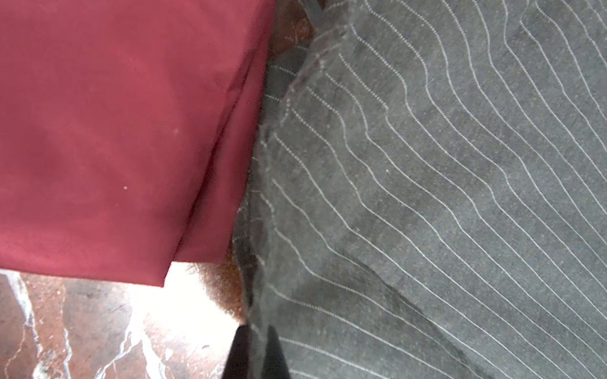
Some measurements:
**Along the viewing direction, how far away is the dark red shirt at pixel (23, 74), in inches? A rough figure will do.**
3 inches

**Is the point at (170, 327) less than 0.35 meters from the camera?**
yes

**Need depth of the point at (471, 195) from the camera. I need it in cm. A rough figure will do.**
17 centimeters

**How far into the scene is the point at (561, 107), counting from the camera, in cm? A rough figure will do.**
18 centimeters

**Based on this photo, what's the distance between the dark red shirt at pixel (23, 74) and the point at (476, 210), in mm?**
195 millimeters

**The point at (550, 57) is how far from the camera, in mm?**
169 millimeters

